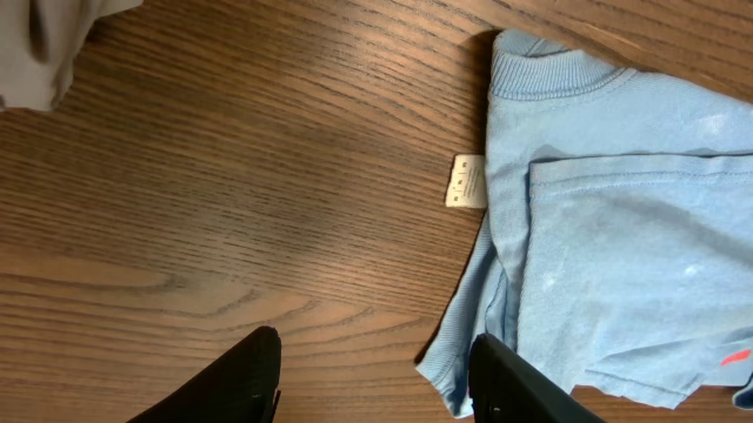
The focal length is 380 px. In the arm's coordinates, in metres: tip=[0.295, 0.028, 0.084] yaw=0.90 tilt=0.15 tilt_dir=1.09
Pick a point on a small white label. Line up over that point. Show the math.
Small white label: pixel (466, 189)
Going straight down, the gripper lands at: (347, 201)
Error right in the image ≈ 0.058 m
Error up in the image ≈ 0.004 m
Image right, in the arm's axes = (cos(yaw), sin(yaw)) = (cos(0.90), sin(0.90)) = (0.622, 0.783)
Image up, in the arm's axes = (-sin(yaw), cos(yaw)) = (-0.783, 0.622)
Move = error right · image right + error up · image up = 0.058 · (0.622, 0.783) + 0.004 · (-0.783, 0.622) = (0.033, 0.048) m
Target = tip + move = (0.295, 0.028) + (0.033, 0.048) = (0.328, 0.076) m
Length of the move = √(0.033² + 0.048²) = 0.058 m
Lined up to begin with (within 0.02 m)? 0.058 ≥ 0.02, so no
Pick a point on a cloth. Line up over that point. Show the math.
Cloth: pixel (607, 280)
Going straight down, the gripper lands at: (347, 201)
Error right in the image ≈ 0.133 m
Error up in the image ≈ -0.042 m
Image right, in the arm's axes = (cos(yaw), sin(yaw)) = (cos(0.90), sin(0.90)) = (0.622, 0.783)
Image up, in the arm's axes = (-sin(yaw), cos(yaw)) = (-0.783, 0.622)
Move = error right · image right + error up · image up = 0.133 · (0.622, 0.783) + (-0.042) · (-0.783, 0.622) = (0.116, 0.078) m
Target = tip + move = (0.295, 0.028) + (0.116, 0.078) = (0.411, 0.106) m
Length of the move = √(0.116² + 0.078²) = 0.140 m
Lined up to begin with (within 0.02 m)? 0.140 ≥ 0.02, so no
